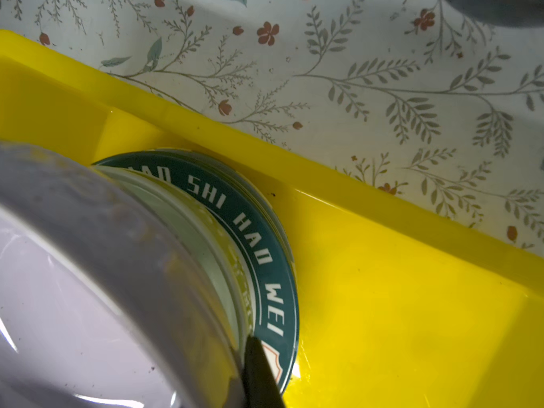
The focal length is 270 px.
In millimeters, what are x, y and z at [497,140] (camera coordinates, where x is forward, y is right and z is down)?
(207, 150, -41)

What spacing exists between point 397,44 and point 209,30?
0.138 m

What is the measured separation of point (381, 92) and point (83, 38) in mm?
245

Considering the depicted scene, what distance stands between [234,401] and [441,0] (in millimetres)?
252

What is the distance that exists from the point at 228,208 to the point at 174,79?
0.117 meters

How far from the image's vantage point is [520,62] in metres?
0.203

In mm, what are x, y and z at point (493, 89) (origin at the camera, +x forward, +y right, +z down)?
(204, 147, -73)

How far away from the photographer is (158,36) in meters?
0.206

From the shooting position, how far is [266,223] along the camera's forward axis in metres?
0.167

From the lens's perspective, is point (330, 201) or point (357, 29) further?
point (357, 29)

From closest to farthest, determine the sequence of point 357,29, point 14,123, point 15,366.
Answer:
point 15,366 < point 14,123 < point 357,29

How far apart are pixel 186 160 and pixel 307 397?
0.641 ft

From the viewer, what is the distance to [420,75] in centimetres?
20.5

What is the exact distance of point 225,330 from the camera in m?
0.076

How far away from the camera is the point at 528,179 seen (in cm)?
20.9

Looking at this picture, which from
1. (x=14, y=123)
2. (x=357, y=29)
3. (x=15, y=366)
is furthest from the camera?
(x=357, y=29)

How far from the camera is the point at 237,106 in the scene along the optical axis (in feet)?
0.686

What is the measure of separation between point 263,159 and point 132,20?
0.622ft

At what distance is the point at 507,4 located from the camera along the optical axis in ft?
0.510

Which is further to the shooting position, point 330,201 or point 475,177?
point 475,177

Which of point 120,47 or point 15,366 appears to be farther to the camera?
point 120,47

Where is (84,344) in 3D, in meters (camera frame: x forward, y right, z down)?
(0.094, -0.072, 0.050)

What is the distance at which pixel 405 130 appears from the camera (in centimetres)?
20.8
